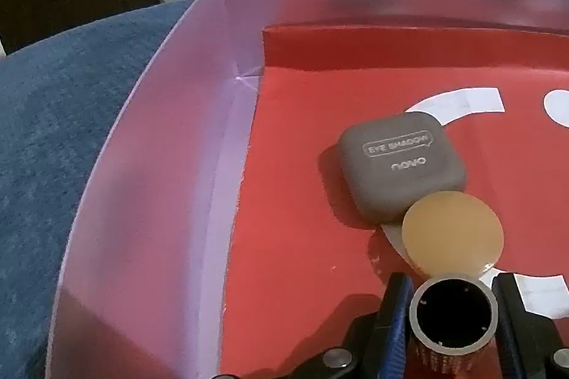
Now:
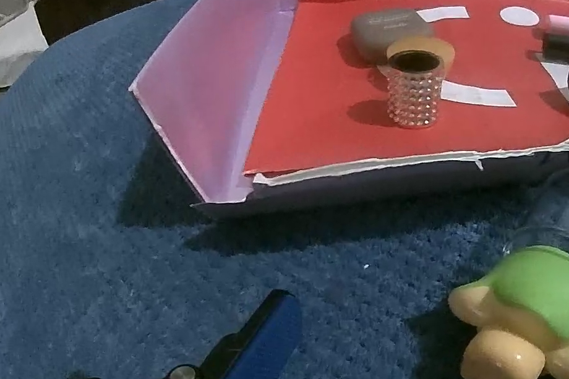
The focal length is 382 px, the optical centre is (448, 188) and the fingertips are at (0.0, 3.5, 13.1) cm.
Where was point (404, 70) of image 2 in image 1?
[435, 340]
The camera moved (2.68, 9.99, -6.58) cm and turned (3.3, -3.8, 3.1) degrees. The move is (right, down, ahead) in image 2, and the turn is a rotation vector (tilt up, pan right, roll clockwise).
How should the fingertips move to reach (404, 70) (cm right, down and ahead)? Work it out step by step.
Match in image 1: (435, 340)
Lens distortion: small
With the camera's turn undone = (435, 340) rotated by (-3.3, 3.8, -3.1) degrees = (469, 366)
Shift in y = 366 − 70 = 296 px
Pixels from centre = 366 − 188 = 178 px
Depth = (focal length × move down − pixels from centre × move ahead) ÷ shift = (382 × 9.99 − 178 × (-6.58)) ÷ 296 = (3816.18 − (-1171.24)) ÷ 296 = 4987.42 ÷ 296 = 16.8 cm
Right of the camera ≈ -2.0 cm
Down from the camera ≈ -5.4 cm
From the fingertips = (right, down, depth) − fingertips = (-2.0, -5.4, 16.8) − (0.0, 3.5, 13.1) = (-2.0, -8.9, 3.7) cm
Would the fingertips close on that exact spot? no
